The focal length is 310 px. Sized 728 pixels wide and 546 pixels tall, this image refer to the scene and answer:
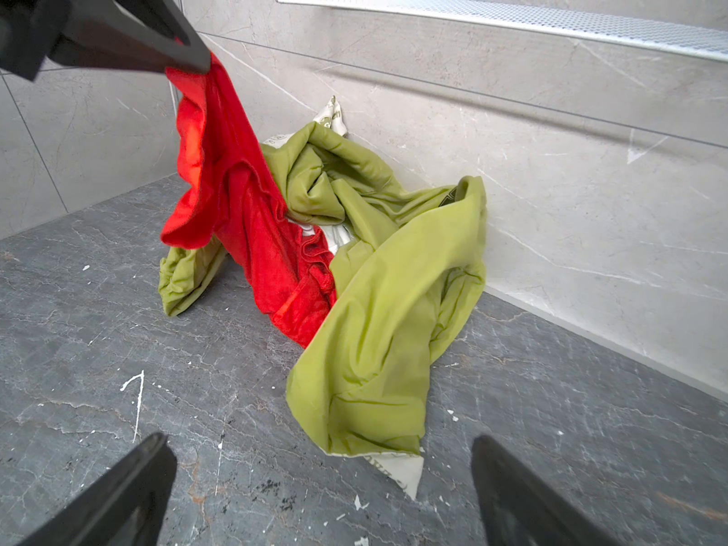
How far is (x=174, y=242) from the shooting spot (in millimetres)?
212

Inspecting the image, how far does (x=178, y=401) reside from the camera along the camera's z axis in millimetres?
281

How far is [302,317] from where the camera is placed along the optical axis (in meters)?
0.29

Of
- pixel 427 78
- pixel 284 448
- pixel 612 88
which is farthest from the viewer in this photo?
pixel 427 78

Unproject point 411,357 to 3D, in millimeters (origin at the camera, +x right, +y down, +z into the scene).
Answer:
(37, 66, 263)

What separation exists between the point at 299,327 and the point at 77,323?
269mm

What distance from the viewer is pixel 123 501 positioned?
6.3 cm

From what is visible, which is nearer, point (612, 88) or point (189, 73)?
point (189, 73)

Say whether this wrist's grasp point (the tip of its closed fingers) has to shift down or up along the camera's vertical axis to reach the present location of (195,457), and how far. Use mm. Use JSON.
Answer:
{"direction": "down", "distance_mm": 102}

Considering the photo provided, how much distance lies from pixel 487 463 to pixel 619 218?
43.0 centimetres

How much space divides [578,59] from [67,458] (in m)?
0.61

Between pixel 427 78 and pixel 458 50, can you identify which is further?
pixel 427 78

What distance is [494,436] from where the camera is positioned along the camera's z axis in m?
0.33

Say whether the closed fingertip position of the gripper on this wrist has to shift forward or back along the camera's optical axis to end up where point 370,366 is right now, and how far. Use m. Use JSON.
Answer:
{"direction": "forward", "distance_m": 0.144}

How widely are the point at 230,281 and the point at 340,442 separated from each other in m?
0.27

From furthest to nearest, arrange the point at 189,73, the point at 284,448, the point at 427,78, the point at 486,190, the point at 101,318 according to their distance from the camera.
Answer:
the point at 486,190 > the point at 427,78 > the point at 101,318 > the point at 284,448 > the point at 189,73

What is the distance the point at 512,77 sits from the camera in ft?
1.27

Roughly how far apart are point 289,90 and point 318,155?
0.27 m

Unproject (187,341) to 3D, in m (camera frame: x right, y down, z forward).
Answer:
(-0.204, 0.075, 0.327)

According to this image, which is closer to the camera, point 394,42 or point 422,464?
point 422,464

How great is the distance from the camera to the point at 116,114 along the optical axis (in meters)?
0.53

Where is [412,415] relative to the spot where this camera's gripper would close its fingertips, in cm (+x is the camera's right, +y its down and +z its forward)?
(5.3, 6.3, 17.3)

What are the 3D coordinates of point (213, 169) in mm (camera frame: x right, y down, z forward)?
(-113, -72, 214)

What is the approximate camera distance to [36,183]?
45.5cm

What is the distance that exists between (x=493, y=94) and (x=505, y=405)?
34.3 centimetres

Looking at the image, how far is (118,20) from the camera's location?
13.2cm

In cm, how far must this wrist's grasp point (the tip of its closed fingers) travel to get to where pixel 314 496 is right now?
20.5
